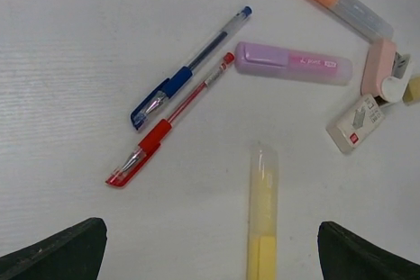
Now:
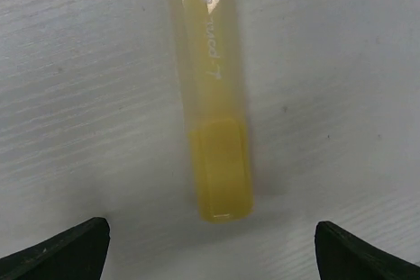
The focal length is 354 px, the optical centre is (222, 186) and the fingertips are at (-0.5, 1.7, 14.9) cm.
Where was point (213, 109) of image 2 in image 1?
[265, 231]
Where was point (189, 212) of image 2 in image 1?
out of view
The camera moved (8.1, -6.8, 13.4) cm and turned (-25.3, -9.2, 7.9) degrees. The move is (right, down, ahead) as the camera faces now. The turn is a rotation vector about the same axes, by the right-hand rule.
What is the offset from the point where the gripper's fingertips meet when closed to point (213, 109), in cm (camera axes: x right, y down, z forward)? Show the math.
Match in image 1: (265, 231)
Lens distortion: small
Without the rotation = (265, 231) rotated by (25.3, 9.2, -7.9) degrees = (324, 58)
Disparity in x = 324 − 213 = 111 px
Pixels from centre = 324 − 222 = 102 px
Depth = (focal length × move right − pixels from centre × move ahead) ÷ disparity = (354 × 8.1 − 102 × 13.4) ÷ 111 = (2867.4 − 1366.8) ÷ 111 = 1500.6 ÷ 111 = 13.5 cm
Right of the camera = (x − centre x) × depth ÷ focal length = (213 − 222) × 13.5 ÷ 354 = -0.3 cm
Down from the camera = (y − centre y) × depth ÷ focal length = (109 − 186) × 13.5 ÷ 354 = -2.9 cm
From the fingertips = (right, down, depth) − fingertips = (-0.3, -2.9, 13.5) − (-0.5, 1.7, 14.9) = (0.2, -4.6, -1.4) cm
Would closing now pinch that exact spot? no
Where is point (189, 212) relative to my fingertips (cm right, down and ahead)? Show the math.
Match in image 1: out of view, so can't triangulate
Depth ≈ 15.5 cm
Right of the camera = (x − centre x) × depth ÷ focal length = (189 − 222) × 15.5 ÷ 354 = -1.4 cm
Down from the camera = (y − centre y) × depth ÷ focal length = (212 − 186) × 15.5 ÷ 354 = 1.1 cm
From the fingertips = (right, down, depth) − fingertips = (-1.4, 1.1, 15.5) − (-0.5, 1.7, 14.9) = (-0.9, -0.6, 0.6) cm
Would closing now pinch that exact spot? maybe
